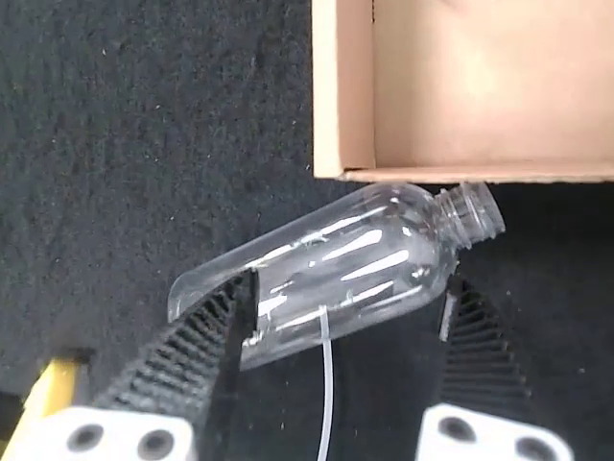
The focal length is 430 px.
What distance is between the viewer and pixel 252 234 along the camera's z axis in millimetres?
178

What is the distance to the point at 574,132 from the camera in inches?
5.48

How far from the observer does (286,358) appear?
183 millimetres

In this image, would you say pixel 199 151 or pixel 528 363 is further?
pixel 199 151

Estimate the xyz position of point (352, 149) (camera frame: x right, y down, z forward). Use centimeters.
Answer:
(1.5, -2.2, 12.7)

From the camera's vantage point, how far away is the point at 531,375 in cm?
9.0

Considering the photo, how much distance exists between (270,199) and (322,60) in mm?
72

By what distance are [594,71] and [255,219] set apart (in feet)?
0.413

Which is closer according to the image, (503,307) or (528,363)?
(528,363)

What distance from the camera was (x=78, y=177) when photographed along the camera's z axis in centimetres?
19.9

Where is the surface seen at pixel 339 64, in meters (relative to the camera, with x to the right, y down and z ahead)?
(0.010, -0.042, 0.114)

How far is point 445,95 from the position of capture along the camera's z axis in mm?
149

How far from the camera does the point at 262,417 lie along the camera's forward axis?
19.1 centimetres

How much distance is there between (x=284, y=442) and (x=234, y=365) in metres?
0.103

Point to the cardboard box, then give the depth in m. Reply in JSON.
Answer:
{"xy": [345, 95], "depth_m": 0.120}

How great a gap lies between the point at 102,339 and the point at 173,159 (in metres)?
0.096

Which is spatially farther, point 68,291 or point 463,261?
point 68,291

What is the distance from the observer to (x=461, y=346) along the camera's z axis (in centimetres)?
9.9
